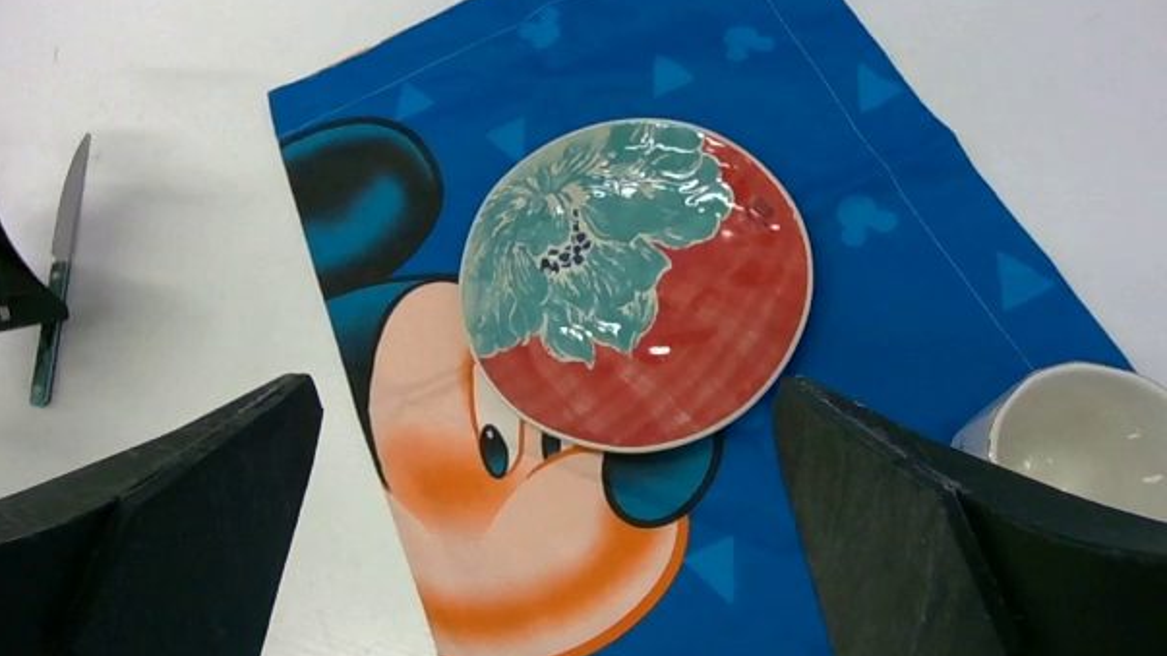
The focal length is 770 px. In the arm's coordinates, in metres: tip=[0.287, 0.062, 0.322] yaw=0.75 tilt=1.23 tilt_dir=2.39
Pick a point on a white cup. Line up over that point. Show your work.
White cup: pixel (1086, 436)
Where the gripper would land: (660, 510)
Gap right in the picture: about 0.197 m
Gap up in the picture: about 0.023 m
Picture right, in the arm's axes = (cos(yaw), sin(yaw)) = (cos(0.75), sin(0.75)) = (0.732, 0.682)
Picture up, in the arm's axes = (-sin(yaw), cos(yaw)) = (-0.682, 0.732)
Move = gap right * picture right + gap up * picture up = 0.197 * (0.732, 0.682) + 0.023 * (-0.682, 0.732) = (0.129, 0.151) m
Target = tip + move = (0.287, 0.062) + (0.129, 0.151) = (0.416, 0.213) m
Distance to move = sqrt(0.129^2 + 0.151^2) = 0.199 m
Already lined up (within 0.02 m)? 0.199 >= 0.02, so no
